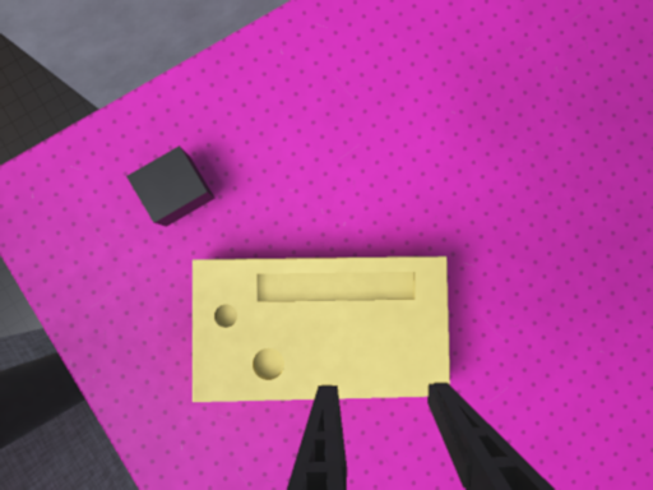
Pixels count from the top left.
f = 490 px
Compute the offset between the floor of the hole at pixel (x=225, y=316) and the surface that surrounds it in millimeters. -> 8
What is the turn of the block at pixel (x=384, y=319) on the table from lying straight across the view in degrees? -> 1
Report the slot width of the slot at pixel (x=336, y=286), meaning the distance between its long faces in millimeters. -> 18
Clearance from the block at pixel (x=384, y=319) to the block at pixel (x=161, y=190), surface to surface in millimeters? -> 33
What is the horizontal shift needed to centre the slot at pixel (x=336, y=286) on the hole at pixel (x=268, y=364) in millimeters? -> 64
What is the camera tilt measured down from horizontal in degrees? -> 86
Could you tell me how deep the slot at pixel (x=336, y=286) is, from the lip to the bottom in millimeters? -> 4
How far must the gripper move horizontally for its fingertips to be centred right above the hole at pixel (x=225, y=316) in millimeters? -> 75
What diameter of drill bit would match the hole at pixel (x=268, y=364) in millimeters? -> 20
